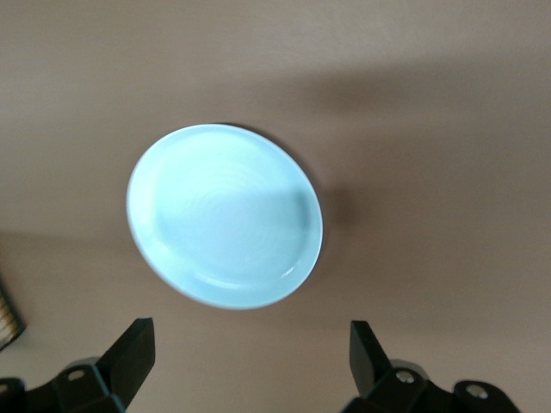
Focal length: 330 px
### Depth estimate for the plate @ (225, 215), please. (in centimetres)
32.4

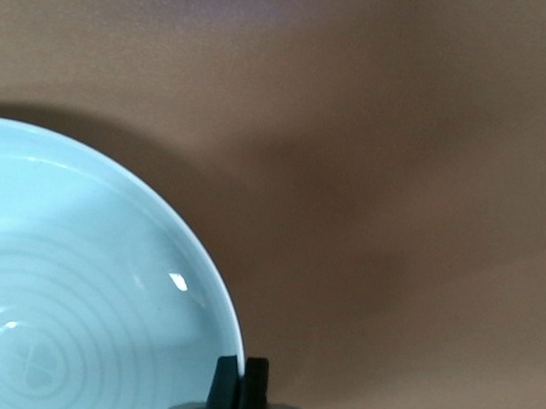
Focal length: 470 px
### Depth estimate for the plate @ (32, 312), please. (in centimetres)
17.8

